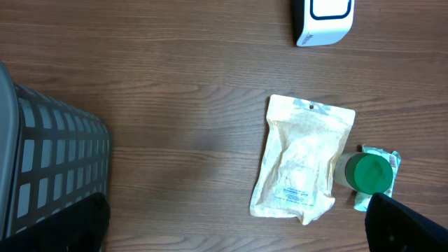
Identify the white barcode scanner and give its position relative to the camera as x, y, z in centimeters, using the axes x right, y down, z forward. (16.7, -18.7, 38.4)
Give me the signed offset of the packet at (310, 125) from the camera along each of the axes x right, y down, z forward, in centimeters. (15.8, -0.2, 41.9)
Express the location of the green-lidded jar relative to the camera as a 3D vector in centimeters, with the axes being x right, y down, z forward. (22.0, 6.8, 36.0)
